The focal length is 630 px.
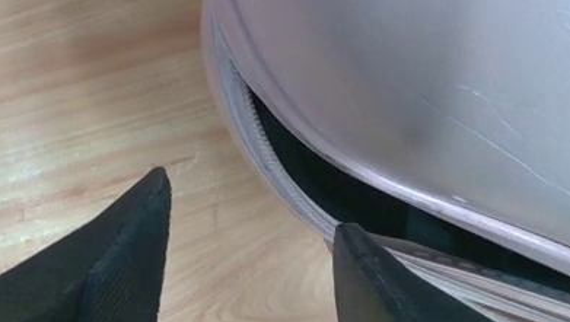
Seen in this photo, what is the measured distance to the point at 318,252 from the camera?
12.79 inches

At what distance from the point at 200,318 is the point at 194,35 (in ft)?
0.46

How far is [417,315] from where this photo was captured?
0.09m

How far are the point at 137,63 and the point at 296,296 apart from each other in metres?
0.14

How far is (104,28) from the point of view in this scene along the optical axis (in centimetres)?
27.8

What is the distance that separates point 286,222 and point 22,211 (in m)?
0.13

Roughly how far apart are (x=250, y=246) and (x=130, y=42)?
0.11 metres

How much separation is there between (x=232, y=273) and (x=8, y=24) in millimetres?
157

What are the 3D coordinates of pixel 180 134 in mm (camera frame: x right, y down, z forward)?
(-50, -12, 296)

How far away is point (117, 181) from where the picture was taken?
29.1cm

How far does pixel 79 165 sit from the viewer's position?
0.937 ft

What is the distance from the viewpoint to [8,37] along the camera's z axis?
0.27 meters

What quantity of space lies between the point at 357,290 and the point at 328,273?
0.22 meters

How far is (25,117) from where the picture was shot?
276 millimetres

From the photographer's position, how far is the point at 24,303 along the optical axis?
77 mm

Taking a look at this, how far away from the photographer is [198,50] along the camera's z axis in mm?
291

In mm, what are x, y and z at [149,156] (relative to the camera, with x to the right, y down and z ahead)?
(-64, -2, 294)

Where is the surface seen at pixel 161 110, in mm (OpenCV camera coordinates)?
(-58, -24, 291)
